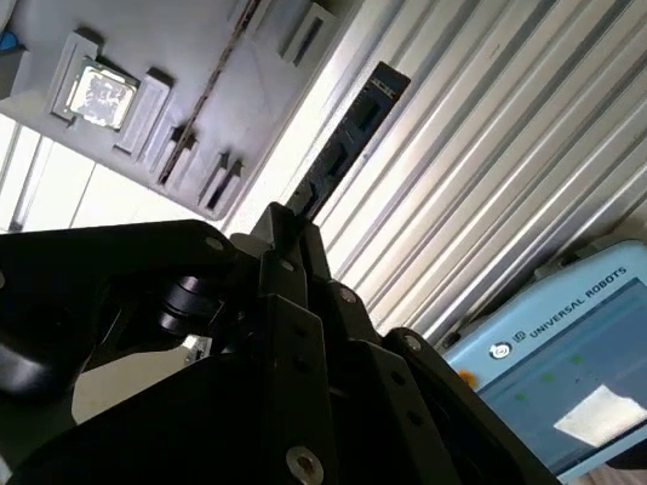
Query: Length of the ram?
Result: About 0.050 m.
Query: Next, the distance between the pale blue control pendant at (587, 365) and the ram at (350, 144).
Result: About 0.367 m.
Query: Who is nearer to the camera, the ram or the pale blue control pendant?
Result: The ram.
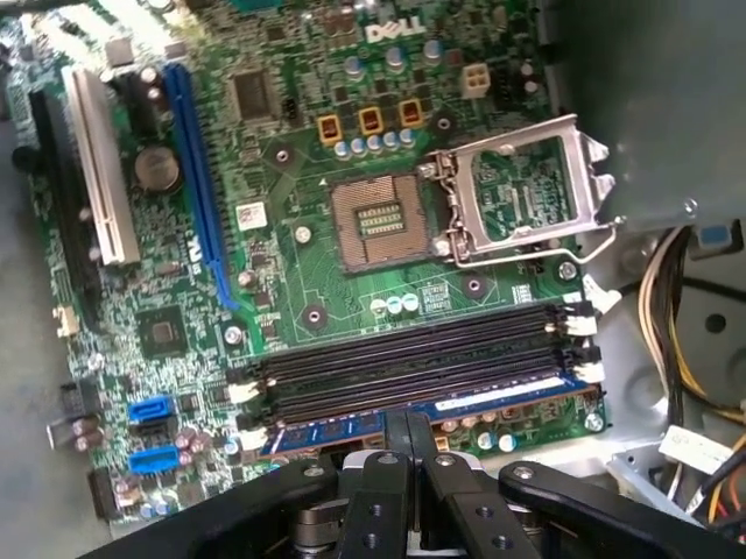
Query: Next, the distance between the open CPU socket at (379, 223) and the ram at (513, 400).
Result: About 0.095 m.
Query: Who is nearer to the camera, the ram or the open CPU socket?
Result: The ram.
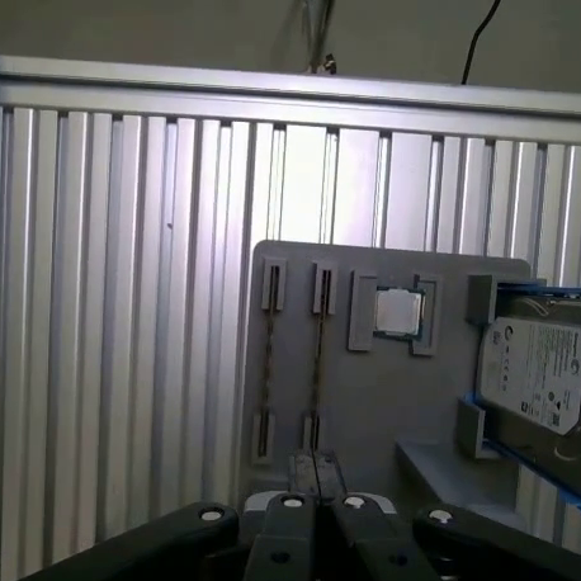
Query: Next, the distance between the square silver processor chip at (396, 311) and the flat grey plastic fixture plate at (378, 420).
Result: About 0.083 m.
